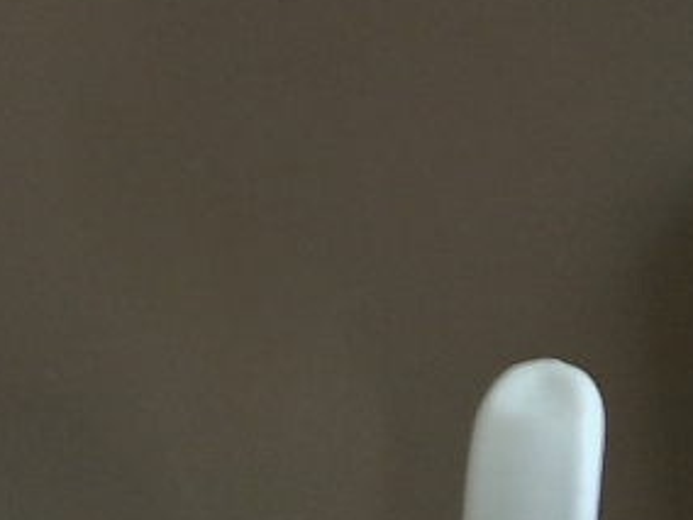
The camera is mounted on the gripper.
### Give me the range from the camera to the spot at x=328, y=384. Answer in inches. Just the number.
10.4

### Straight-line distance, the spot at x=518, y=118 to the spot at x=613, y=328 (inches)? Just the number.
2.0

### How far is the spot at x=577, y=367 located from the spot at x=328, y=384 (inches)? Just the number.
2.3

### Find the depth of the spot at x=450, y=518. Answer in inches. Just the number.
10.2

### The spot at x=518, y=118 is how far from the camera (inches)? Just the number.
9.7

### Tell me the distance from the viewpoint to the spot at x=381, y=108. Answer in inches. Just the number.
10.1

